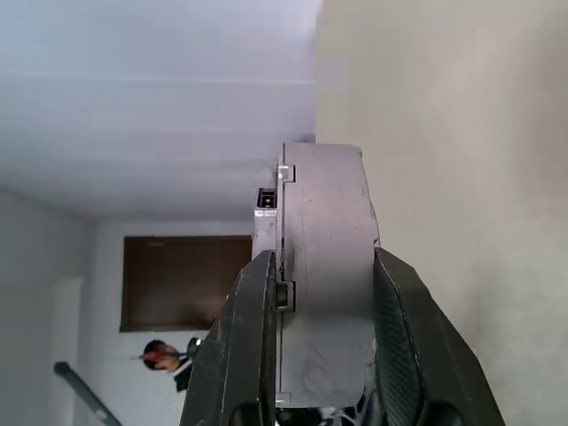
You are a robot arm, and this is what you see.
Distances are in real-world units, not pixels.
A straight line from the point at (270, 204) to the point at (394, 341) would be 5 cm long.
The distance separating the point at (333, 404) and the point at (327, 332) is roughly 2 cm.
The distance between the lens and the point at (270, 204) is 11 cm.
